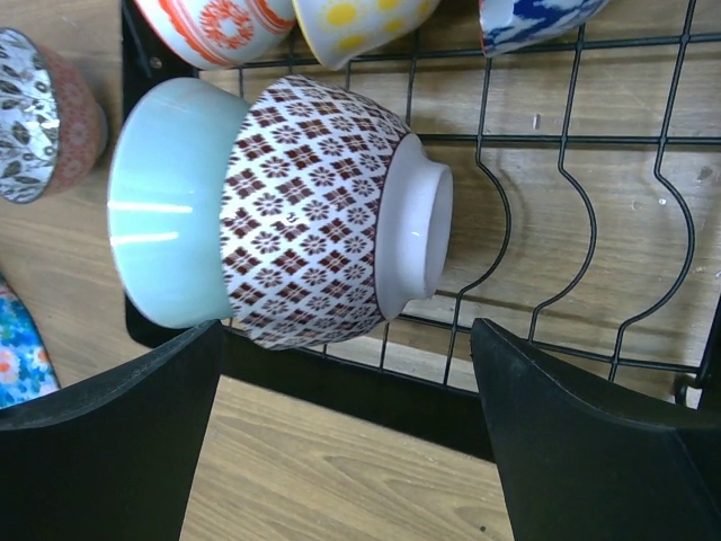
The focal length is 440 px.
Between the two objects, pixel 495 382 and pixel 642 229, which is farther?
pixel 642 229

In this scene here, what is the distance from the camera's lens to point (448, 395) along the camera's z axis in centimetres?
21.7

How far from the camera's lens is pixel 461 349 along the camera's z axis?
0.24 metres

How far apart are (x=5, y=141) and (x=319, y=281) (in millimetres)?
256

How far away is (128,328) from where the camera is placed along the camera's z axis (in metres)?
0.25

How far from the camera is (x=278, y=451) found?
0.32 m

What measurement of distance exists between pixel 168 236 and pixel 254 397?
18.3 centimetres

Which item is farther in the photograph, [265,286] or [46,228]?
[46,228]

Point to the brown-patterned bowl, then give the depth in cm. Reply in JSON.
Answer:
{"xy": [310, 207], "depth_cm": 14.0}

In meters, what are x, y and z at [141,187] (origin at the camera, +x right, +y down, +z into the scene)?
(-0.082, -0.032, 0.163)

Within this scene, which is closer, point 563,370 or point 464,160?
point 563,370

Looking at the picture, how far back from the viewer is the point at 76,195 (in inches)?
14.89

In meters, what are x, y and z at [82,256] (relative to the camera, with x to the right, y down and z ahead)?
(-0.248, -0.015, 0.387)

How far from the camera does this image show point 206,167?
171 mm

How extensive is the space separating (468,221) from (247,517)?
11.26 inches

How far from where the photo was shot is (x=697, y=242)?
187 millimetres

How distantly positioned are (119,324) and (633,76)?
398 mm

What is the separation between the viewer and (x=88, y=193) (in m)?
0.37
